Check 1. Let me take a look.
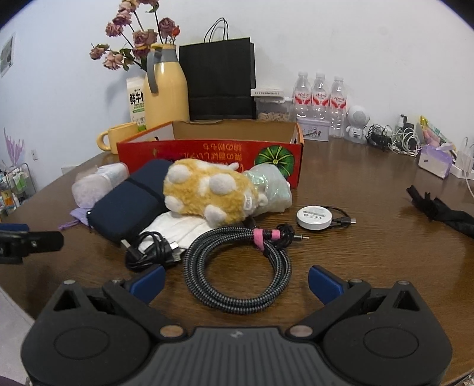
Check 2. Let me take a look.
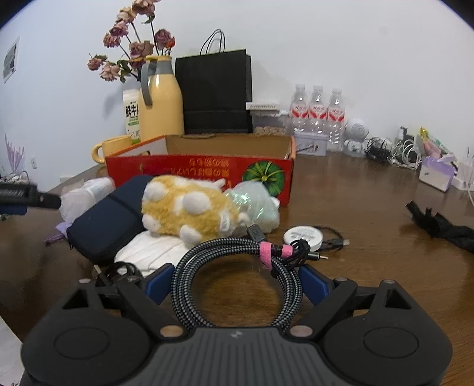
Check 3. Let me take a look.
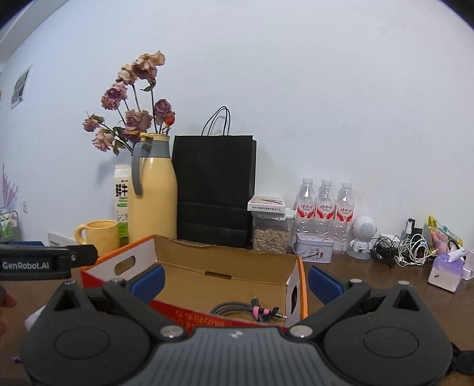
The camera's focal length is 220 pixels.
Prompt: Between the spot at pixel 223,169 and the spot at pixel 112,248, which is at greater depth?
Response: the spot at pixel 223,169

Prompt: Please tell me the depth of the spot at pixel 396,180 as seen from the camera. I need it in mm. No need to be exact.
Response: 602 mm

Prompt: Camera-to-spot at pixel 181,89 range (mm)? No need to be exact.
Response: 697 mm

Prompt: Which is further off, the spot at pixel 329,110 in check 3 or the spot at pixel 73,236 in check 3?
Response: the spot at pixel 73,236 in check 3

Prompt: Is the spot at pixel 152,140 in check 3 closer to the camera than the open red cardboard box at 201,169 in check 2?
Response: no

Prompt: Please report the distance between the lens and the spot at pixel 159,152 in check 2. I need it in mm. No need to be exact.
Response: 517 mm

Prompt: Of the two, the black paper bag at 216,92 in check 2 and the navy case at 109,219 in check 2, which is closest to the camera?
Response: the navy case

